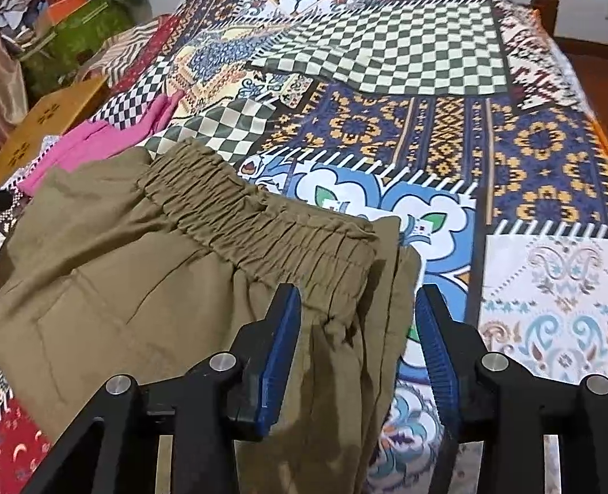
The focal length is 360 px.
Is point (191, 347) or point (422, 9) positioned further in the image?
point (422, 9)

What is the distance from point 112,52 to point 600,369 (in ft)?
3.960

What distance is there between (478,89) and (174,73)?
386 mm

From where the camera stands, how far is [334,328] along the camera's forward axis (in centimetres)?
16.3

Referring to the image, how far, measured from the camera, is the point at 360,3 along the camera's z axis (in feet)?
1.379

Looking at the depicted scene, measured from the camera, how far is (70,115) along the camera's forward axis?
63.0 cm

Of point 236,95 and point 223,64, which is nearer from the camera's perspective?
point 236,95

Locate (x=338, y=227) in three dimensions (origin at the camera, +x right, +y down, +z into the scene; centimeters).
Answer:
(1.8, -1.0, 18.5)

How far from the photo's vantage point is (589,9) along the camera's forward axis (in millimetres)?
873

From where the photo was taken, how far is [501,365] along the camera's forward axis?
71 mm

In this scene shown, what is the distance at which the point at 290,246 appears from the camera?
7.40 inches

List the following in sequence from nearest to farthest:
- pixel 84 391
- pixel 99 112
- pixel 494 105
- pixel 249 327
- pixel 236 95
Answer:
pixel 249 327 → pixel 84 391 → pixel 494 105 → pixel 236 95 → pixel 99 112

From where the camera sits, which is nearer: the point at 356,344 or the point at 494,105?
the point at 356,344

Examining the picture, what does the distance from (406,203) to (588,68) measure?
1.551 m

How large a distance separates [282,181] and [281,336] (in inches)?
6.88

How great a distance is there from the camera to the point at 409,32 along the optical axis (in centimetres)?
34.9

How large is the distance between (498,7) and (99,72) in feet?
3.084

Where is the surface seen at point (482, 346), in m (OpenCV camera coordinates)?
(0.045, 0.027, 0.081)

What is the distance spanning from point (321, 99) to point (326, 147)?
85mm

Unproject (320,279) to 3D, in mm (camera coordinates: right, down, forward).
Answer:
(8, 16, 174)

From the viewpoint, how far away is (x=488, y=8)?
0.327 m

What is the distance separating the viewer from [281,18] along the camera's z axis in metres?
0.457

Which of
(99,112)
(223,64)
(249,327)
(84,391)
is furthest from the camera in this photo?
(99,112)
